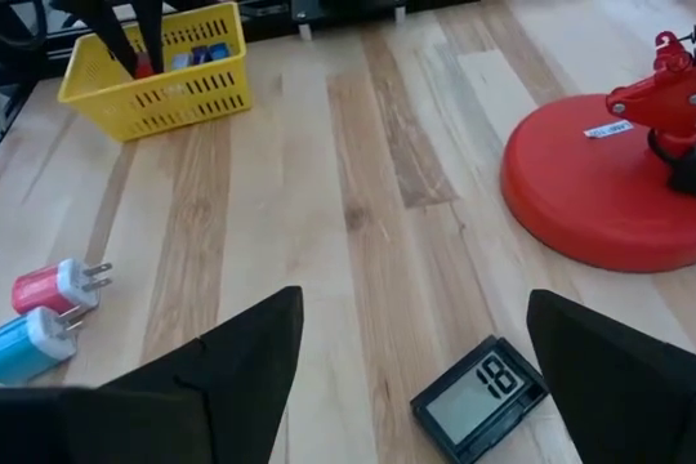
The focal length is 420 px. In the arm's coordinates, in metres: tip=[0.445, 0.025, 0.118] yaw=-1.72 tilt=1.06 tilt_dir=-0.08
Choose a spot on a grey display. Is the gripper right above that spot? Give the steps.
Grey display: at (481, 401)
Spot straight below the gripper: (427, 428)
Gap right in the picture ~ 0.026 m
Gap up in the picture ~ 0.012 m
Picture right, in the arm's axes = (cos(yaw), sin(yaw)) = (cos(-1.72), sin(-1.72)) = (-0.149, -0.989)
Picture up, in the arm's axes = (-sin(yaw), cos(yaw)) = (0.989, -0.149)
Move = gap right * picture right + gap up * picture up = 0.026 * (-0.149, -0.989) + 0.012 * (0.989, -0.149) = (0.008, -0.028) m
Target = tip + move = (0.445, 0.025) + (0.008, -0.028) = (0.453, -0.003) m
Length of the move = sqrt(0.008**2 + (-0.028)**2) = 0.029 m
Lined up (within 0.02 m)? 0.029 >= 0.02, so no
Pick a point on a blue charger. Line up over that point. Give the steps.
Blue charger: at (23, 347)
Spot straight below the gripper: (427, 428)
Gap right in the picture ~ -0.222 m
Gap up in the picture ~ 0.043 m
Picture right, in the arm's axes = (cos(yaw), sin(yaw)) = (cos(-1.72), sin(-1.72)) = (-0.149, -0.989)
Picture up, in the arm's axes = (-sin(yaw), cos(yaw)) = (0.989, -0.149)
Move = gap right * picture right + gap up * picture up = -0.222 * (-0.149, -0.989) + 0.043 * (0.989, -0.149) = (0.076, 0.213) m
Target = tip + move = (0.445, 0.025) + (0.076, 0.213) = (0.521, 0.238) m
Length of the move = sqrt(0.076**2 + 0.213**2) = 0.226 m
Lined up already (within 0.02 m)? 0.226 >= 0.02, so no
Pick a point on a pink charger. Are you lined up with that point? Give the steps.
Pink charger: at (56, 288)
Spot straight below the gripper: (427, 428)
Gap right in the picture ~ -0.219 m
Gap up in the picture ~ 0.078 m
Picture right, in the arm's axes = (cos(yaw), sin(yaw)) = (cos(-1.72), sin(-1.72)) = (-0.149, -0.989)
Picture up, in the arm's axes = (-sin(yaw), cos(yaw)) = (0.989, -0.149)
Move = gap right * picture right + gap up * picture up = -0.219 * (-0.149, -0.989) + 0.078 * (0.989, -0.149) = (0.110, 0.205) m
Target = tip + move = (0.445, 0.025) + (0.110, 0.205) = (0.555, 0.230) m
Length of the move = sqrt(0.110**2 + 0.205**2) = 0.233 m
Lined up (within 0.02 m)? 0.233 >= 0.02, so no
